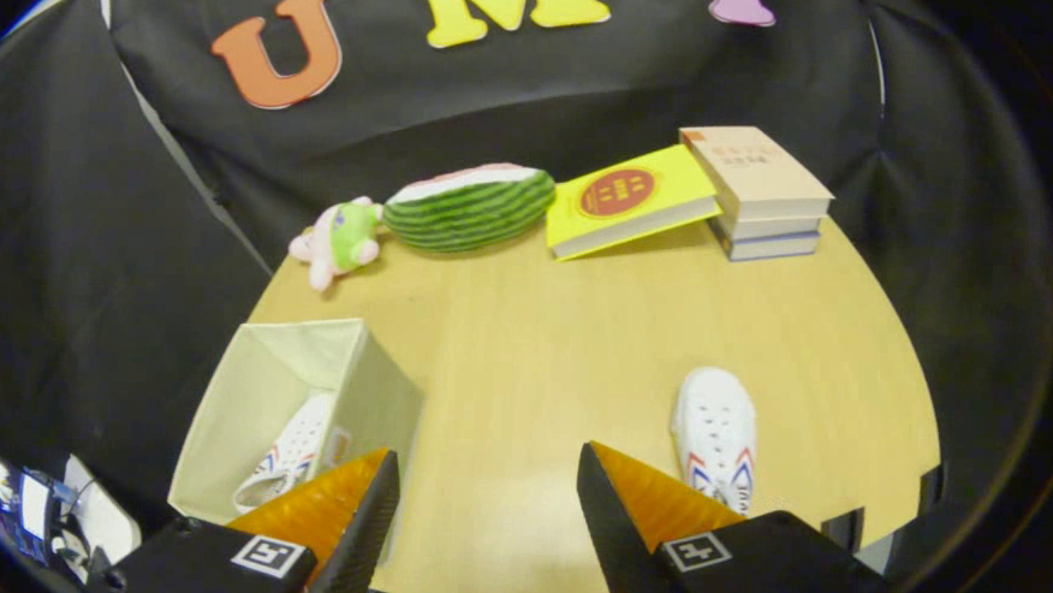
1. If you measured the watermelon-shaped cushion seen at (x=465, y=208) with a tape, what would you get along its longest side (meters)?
Around 0.290 m long.
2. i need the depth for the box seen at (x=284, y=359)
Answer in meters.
About 0.455 m.
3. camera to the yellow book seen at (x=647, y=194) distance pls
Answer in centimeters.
I'd estimate 53.2 cm.
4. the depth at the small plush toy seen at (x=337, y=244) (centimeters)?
65.6 cm.
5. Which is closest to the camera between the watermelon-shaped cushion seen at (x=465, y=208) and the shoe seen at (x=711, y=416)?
The shoe is the nearer one.
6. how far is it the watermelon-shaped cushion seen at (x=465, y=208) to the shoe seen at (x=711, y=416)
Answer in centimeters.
Estimated: 46.0 cm.
